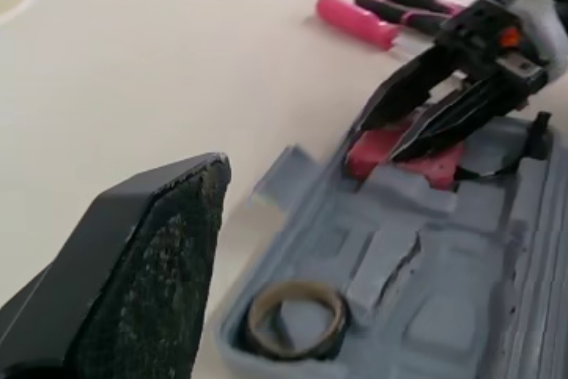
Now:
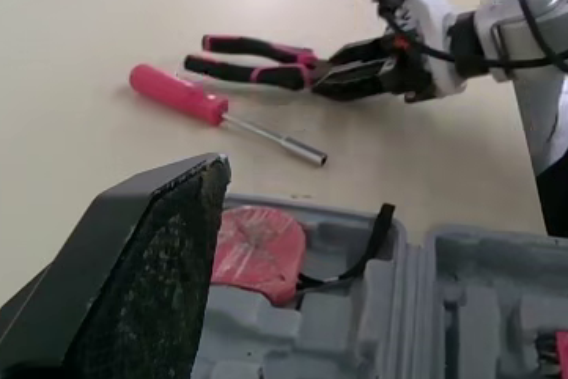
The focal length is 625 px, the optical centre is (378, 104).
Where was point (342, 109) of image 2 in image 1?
hidden
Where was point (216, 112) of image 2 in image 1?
[386, 38]
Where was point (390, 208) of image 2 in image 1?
[547, 116]
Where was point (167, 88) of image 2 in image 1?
[347, 16]
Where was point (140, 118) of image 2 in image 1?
[320, 43]
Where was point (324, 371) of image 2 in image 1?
[476, 242]
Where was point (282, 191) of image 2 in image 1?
hidden
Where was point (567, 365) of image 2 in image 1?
out of view
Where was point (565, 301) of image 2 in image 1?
out of view
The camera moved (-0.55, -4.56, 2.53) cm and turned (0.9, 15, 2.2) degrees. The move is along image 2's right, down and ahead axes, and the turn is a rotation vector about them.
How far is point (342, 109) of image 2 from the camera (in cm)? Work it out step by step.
In image 1: hidden, so can't triangulate
Depth ≈ 45.7 cm
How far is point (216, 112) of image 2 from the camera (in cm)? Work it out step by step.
In image 1: (386, 38)
Lens distortion: small
Without the rotation = (386, 38) rotated by (-0.9, -15, -2.2) degrees = (217, 49)
Parallax in y = 49 - 112 = -63 px
Pixels from centre = 49 - 104 = -55 px
Depth = (focal length × move down - pixels from centre × move ahead) / parallax = (625 × (-4.56) - (-55) × 2.53) / (-63) = (-2850 - (-139.15)) / (-63) = -2710.85 / (-63) = 43.0 cm
